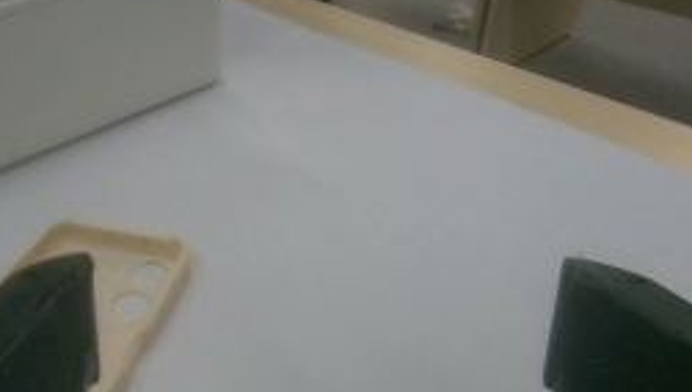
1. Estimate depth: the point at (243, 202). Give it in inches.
13.1 in.
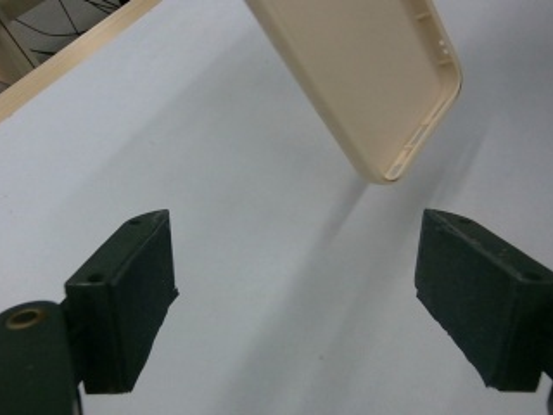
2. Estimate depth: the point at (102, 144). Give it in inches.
11.8 in.
